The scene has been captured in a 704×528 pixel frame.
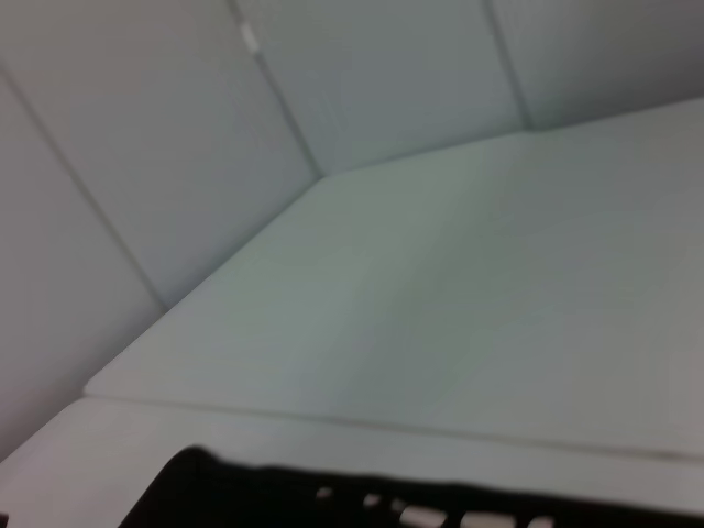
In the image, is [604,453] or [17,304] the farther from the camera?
[17,304]

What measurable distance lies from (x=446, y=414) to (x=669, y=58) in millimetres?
575

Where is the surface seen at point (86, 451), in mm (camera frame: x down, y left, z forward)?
(191, 279, 691)

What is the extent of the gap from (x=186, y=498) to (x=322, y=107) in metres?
0.72

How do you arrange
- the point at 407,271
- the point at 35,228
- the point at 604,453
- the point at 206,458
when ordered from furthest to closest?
the point at 35,228 > the point at 407,271 > the point at 206,458 > the point at 604,453

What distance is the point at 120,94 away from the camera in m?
0.94

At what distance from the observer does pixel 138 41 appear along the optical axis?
95.8cm

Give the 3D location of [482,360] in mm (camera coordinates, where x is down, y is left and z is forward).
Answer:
(75, -98, 526)

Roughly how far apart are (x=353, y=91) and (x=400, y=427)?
0.68 m

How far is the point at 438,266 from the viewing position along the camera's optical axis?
2.312 ft

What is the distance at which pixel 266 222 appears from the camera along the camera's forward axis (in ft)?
3.69

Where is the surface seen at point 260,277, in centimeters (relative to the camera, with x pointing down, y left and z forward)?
(1.7, 13.4, 90.8)

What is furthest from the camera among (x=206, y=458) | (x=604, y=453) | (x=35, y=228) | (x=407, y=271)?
(x=35, y=228)

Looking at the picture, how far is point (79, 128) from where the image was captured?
2.941ft

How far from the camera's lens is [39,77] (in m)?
0.86

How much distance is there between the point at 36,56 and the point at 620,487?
2.731 ft

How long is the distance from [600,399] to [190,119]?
0.78m

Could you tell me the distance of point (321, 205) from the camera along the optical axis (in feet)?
3.52

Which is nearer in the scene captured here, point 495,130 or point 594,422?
point 594,422

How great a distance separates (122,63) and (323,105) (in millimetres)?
312

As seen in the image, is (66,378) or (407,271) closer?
(407,271)

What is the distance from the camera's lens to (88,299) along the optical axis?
2.977 feet

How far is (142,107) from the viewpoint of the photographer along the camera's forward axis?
0.96m
